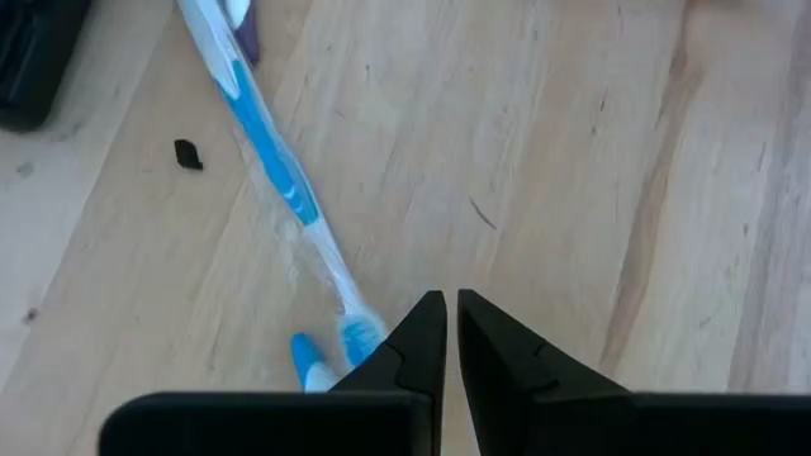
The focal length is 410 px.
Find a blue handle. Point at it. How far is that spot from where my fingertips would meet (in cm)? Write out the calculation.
Where the fingertips would meet: pixel (447, 303), depth ≈ 11.0 cm
Blue handle: pixel (283, 170), depth ≈ 13.8 cm
Ahead = object depth − fingertip depth = 13.8 − 11.0 = 2.8 cm
Right of the fingertips ≈ -5.2 cm
Down from the fingertips ≈ -4.0 cm
Total distance = √(ahead² + right² + down²) = √(2.8² + (-5.2)² + (-4.0)²) = 7.1 cm
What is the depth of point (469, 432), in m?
0.137
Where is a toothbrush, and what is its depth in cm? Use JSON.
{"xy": [361, 327], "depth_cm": 13.7}
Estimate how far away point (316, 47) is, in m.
0.151
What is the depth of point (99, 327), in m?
0.134
